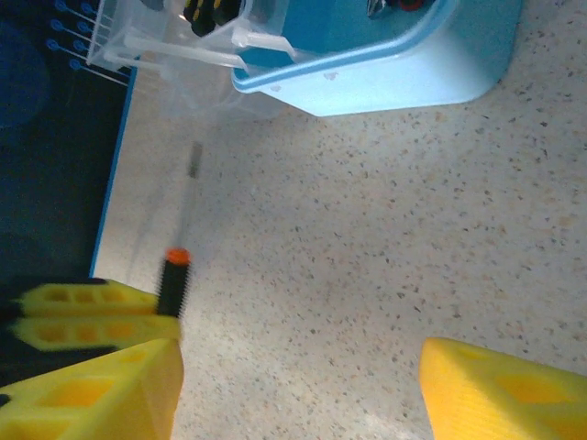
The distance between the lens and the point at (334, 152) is 253 mm.
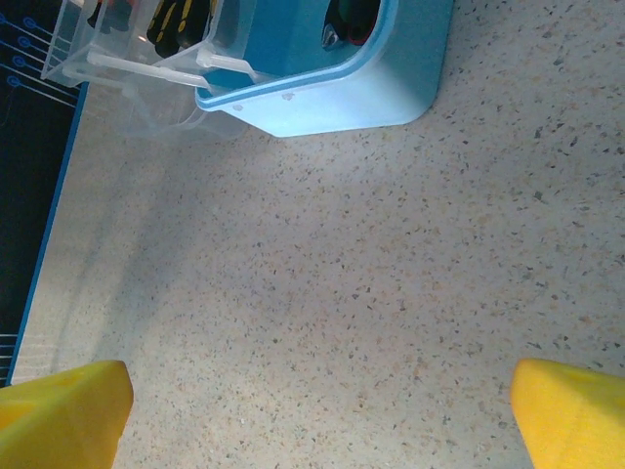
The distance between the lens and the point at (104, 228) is 492 mm.
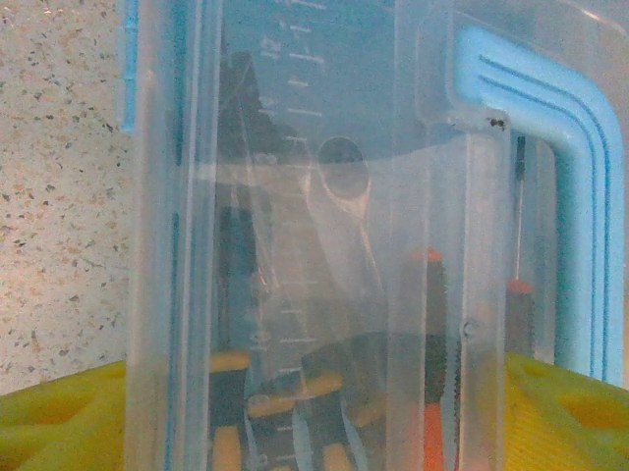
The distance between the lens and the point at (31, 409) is 65 mm.
